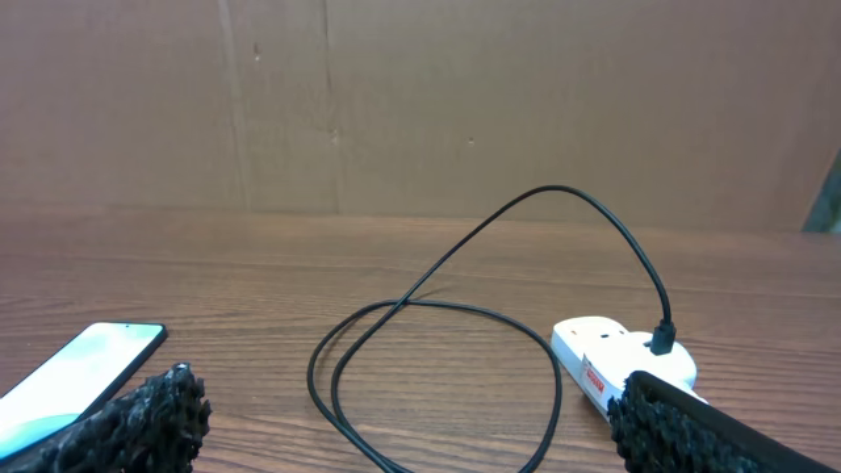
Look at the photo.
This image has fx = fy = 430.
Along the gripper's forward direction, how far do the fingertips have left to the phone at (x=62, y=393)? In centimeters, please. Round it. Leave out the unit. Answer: 17
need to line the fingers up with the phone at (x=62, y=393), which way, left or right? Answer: left
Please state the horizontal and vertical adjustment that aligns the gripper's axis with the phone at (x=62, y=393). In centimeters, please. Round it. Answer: left 27; down 17
